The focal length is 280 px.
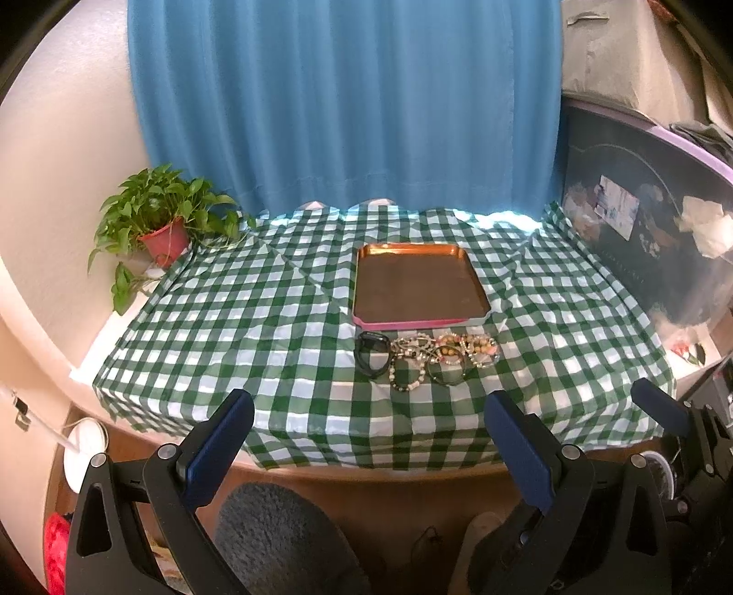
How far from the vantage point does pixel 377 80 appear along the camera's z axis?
551 mm

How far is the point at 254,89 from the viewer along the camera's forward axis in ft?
1.682

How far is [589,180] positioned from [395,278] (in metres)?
0.625

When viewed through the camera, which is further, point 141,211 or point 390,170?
point 390,170

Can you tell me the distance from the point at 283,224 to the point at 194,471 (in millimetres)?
821

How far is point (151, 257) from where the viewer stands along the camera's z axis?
622 mm

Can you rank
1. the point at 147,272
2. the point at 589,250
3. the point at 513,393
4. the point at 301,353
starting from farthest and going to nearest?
the point at 147,272 → the point at 589,250 → the point at 301,353 → the point at 513,393

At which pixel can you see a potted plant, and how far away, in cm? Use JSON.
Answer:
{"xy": [161, 220], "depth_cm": 58.1}

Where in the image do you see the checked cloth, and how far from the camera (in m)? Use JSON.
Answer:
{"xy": [257, 321], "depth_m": 0.511}

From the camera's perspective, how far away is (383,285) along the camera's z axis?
0.571 m

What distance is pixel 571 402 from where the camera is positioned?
337 mm

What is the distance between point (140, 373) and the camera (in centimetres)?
41.9

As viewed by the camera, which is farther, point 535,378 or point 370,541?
point 370,541

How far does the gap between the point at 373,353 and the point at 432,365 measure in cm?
9.6

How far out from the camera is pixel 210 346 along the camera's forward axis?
0.468 m

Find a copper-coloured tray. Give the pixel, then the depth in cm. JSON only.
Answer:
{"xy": [415, 325], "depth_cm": 47.1}

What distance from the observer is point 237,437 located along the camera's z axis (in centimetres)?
9.5

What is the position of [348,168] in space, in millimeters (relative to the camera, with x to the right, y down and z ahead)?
(-52, -393, 716)

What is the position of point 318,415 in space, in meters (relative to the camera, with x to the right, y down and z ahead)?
(-0.069, 0.148, 0.370)

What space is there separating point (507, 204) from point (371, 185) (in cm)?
41.5

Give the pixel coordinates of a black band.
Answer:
(374, 359)
